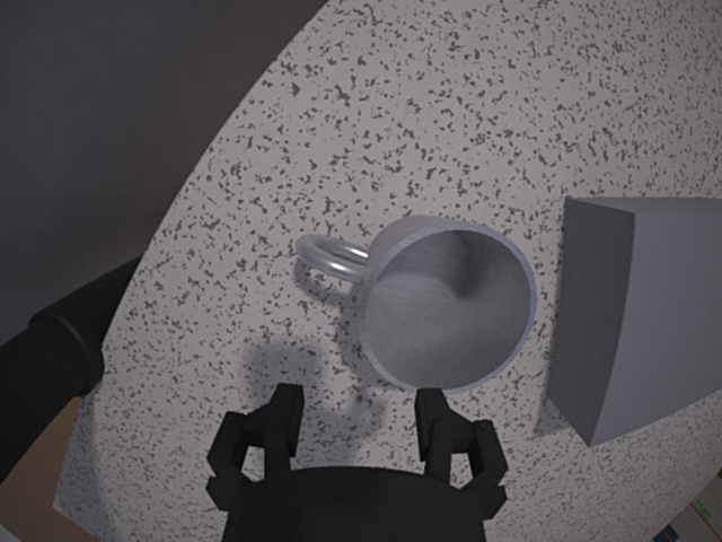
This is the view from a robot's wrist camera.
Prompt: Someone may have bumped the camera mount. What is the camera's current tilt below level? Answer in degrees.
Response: 74

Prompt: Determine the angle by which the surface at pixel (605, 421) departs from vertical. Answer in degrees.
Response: 89

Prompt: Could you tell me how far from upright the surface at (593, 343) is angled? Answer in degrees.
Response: 0

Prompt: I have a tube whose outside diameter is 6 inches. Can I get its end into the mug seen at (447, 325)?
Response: No.

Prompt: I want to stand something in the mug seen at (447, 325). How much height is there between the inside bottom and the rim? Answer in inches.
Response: 3

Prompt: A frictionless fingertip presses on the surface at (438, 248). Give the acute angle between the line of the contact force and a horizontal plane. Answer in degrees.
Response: 90

